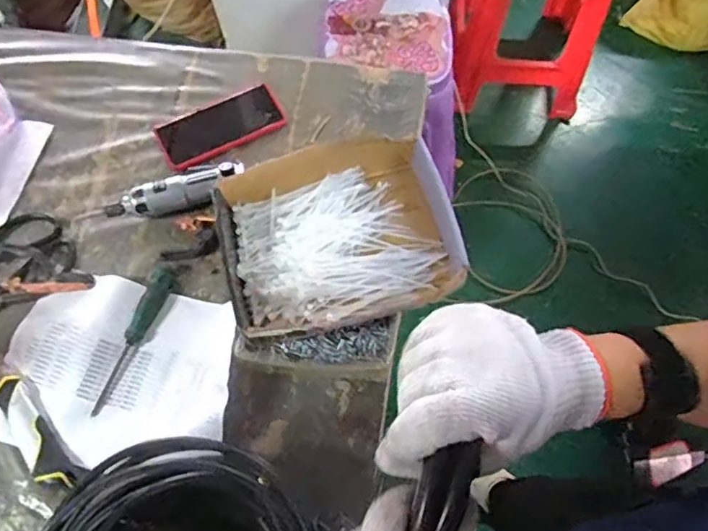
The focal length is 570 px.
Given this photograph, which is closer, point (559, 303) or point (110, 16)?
point (559, 303)

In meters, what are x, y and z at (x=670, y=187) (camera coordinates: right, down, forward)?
(0.974, -0.239, 1.733)

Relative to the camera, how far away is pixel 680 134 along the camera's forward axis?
1.812m

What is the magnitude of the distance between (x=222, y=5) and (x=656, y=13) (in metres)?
1.495

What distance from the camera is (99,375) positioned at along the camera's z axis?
65.7 centimetres

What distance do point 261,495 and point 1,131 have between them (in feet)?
1.826

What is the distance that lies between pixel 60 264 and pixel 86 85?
10.76 inches

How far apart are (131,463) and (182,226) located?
323 millimetres

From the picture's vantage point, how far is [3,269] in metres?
0.716

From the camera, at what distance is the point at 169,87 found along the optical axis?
819 millimetres

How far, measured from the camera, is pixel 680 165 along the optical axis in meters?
1.770

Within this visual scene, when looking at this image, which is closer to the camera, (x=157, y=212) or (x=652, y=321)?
(x=157, y=212)

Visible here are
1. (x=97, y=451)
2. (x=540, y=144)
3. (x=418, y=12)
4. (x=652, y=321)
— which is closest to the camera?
(x=97, y=451)

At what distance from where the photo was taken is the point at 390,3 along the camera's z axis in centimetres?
130.7

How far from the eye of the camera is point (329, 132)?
796 millimetres

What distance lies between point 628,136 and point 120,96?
5.182ft

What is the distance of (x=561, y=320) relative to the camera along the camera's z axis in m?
1.510

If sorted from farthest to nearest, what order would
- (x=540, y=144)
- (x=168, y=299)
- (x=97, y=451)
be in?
(x=540, y=144) → (x=168, y=299) → (x=97, y=451)

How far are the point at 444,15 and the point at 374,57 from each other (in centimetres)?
20.8

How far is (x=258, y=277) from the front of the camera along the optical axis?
0.624 metres

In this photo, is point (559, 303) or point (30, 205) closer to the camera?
point (30, 205)

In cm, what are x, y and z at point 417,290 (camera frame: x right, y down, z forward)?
(7.0, 2.7, 62.2)

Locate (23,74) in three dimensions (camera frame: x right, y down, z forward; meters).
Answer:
(-0.459, -0.264, 0.814)
